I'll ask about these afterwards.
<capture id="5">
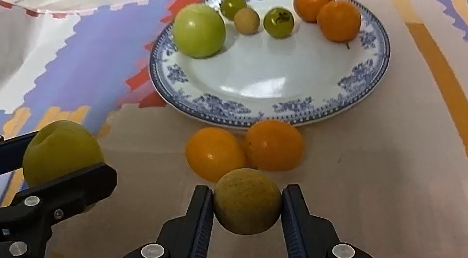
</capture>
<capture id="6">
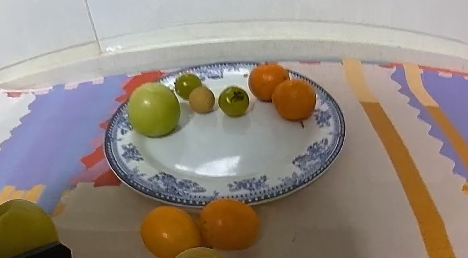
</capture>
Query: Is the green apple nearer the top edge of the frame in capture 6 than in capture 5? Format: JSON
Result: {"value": "no"}
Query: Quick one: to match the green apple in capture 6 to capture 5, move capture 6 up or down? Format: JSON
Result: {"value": "up"}
